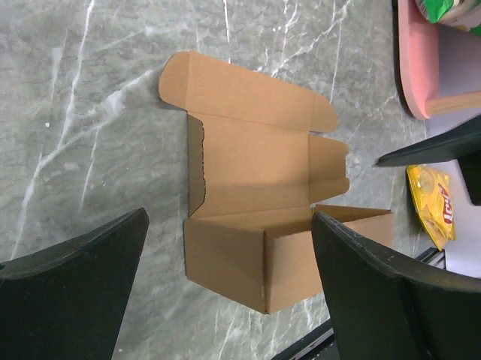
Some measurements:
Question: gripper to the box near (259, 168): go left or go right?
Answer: right

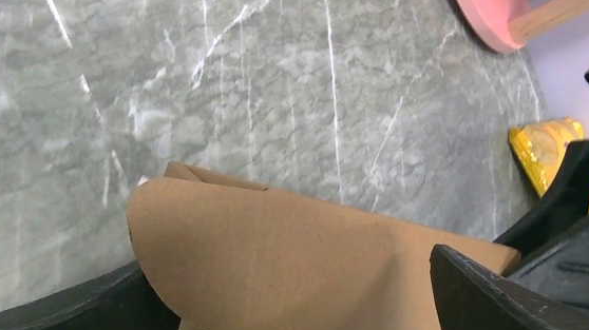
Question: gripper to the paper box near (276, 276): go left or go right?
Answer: left

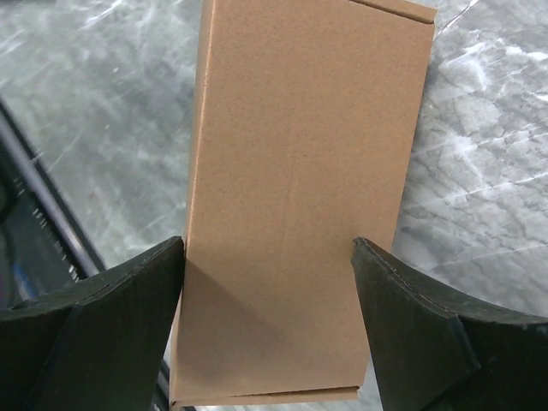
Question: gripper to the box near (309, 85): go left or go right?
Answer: right

